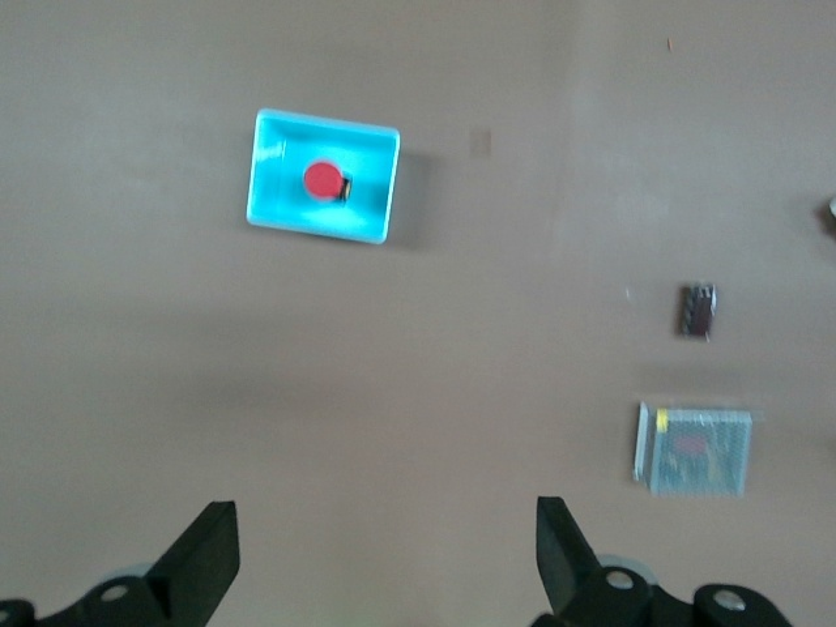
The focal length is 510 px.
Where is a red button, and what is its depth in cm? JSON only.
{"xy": [323, 178], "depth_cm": 49.7}
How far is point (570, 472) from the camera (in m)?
0.624
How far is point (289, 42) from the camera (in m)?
0.550
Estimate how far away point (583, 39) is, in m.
0.547
